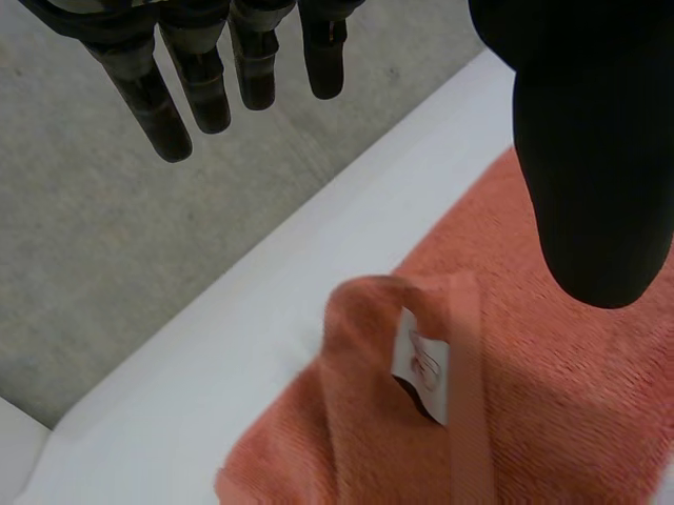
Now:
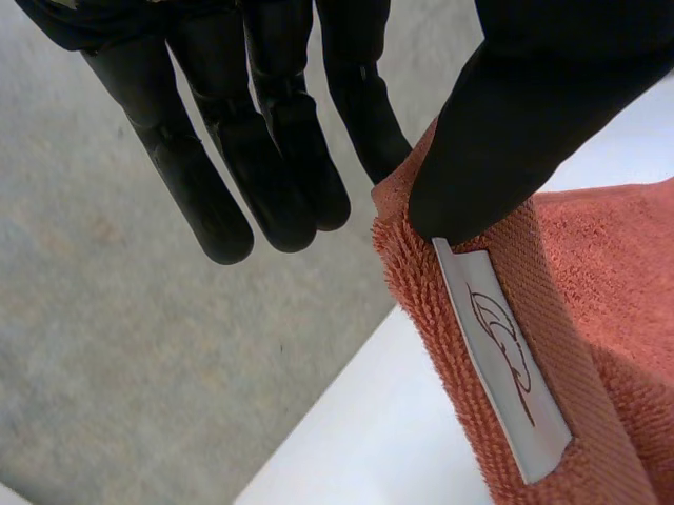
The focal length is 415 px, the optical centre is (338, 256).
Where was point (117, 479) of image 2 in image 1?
[1, 320]
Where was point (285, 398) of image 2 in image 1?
[190, 267]
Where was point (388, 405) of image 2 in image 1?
[278, 270]
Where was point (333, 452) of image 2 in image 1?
[220, 311]
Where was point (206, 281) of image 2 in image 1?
[114, 133]
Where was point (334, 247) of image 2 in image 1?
[258, 123]
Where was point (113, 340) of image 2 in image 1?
[2, 177]
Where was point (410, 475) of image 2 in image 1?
[276, 318]
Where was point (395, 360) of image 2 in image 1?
[297, 236]
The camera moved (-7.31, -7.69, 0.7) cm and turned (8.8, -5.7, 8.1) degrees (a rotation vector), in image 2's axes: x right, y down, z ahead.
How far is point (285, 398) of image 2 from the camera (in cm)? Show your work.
Same point in image 1: (190, 267)
Lens distortion: small
Corrected for the turn = (190, 267) rotated by (-8.8, 5.7, -8.1) degrees = (240, 348)
Shift in y = 348 - 398 = -50 px
Pixels from centre = 348 - 256 = 92 px
Depth = (focal length * move down - pixels from centre * move ahead) / shift = (415 * (-7.69) - 92 * 0.7) / (-50) = (-3191.35 - 64.4) / (-50) = -3255.75 / (-50) = 65.1 cm
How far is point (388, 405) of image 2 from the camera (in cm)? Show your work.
Same point in image 1: (278, 270)
Lens distortion: small
Corrected for the turn = (278, 270) rotated by (-8.8, 5.7, -8.1) degrees = (326, 340)
Shift in y = 340 - 405 = -65 px
Pixels from centre = 340 - 256 = 84 px
Depth = (focal length * move down - pixels from centre * move ahead) / shift = (415 * (-7.69) - 84 * 0.7) / (-65) = (-3191.35 - 58.8) / (-65) = -3250.15 / (-65) = 50.0 cm
